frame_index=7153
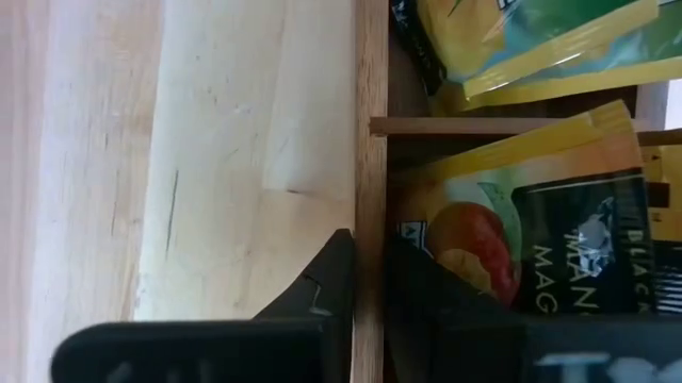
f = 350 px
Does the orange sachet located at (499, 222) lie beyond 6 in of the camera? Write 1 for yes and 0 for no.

0

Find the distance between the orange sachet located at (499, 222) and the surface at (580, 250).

roughly 0.6 in

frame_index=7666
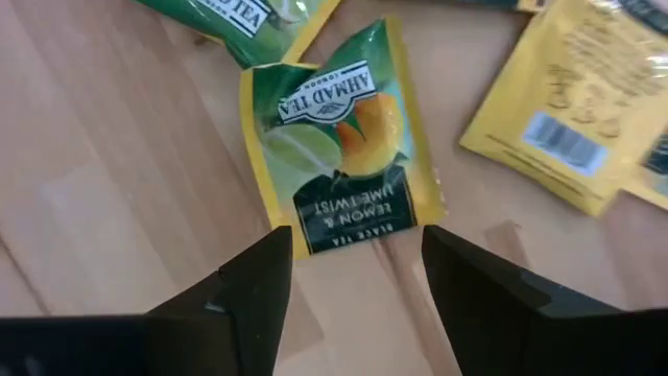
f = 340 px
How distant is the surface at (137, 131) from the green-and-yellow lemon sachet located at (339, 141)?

I'd say 3.0 in.

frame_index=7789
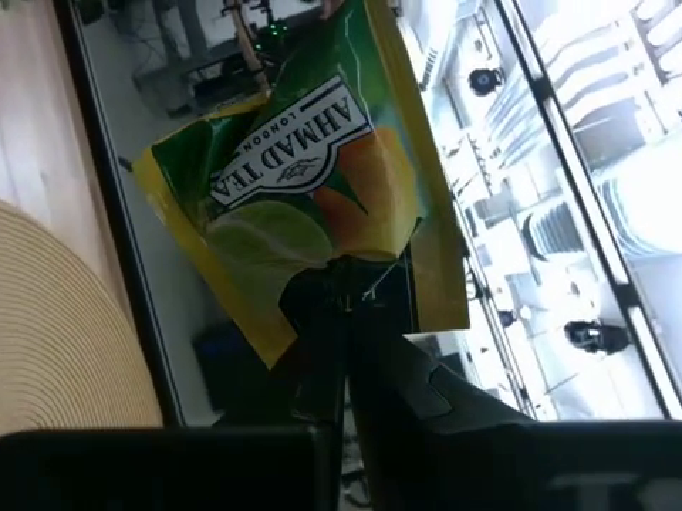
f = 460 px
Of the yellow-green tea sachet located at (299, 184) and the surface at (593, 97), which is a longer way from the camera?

The surface at (593, 97) sits farther back.

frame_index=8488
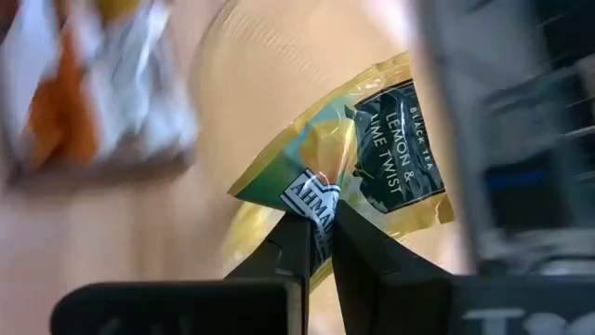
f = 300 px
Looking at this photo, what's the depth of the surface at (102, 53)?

Estimated at 7.6 in.

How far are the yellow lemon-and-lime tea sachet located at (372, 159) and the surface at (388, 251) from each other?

My estimate is 1.6 in.

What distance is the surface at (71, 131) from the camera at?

Around 6.9 in.

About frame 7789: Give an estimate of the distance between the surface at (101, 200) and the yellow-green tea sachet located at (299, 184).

Around 18.5 in.

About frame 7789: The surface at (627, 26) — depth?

Roughly 105.6 in from the viewpoint.

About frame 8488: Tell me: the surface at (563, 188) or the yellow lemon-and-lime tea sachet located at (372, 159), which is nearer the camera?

The yellow lemon-and-lime tea sachet located at (372, 159) is closest.

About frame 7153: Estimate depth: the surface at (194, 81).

5.1 in from the camera.

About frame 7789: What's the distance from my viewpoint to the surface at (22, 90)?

Maybe 16.0 in.

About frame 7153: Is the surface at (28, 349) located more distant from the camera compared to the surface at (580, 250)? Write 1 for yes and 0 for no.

1

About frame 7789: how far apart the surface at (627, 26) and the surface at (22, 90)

Best guess: 125.0 in.

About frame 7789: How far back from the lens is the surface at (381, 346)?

Maybe 3.3 in.

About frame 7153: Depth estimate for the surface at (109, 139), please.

Approximately 5.3 in.

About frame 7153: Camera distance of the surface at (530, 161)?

It's about 2.7 in away.

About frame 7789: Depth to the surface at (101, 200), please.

19.3 in from the camera.

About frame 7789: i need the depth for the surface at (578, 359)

I'd estimate 137.3 in.

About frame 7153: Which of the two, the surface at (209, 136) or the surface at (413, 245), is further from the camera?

That's the surface at (209, 136).

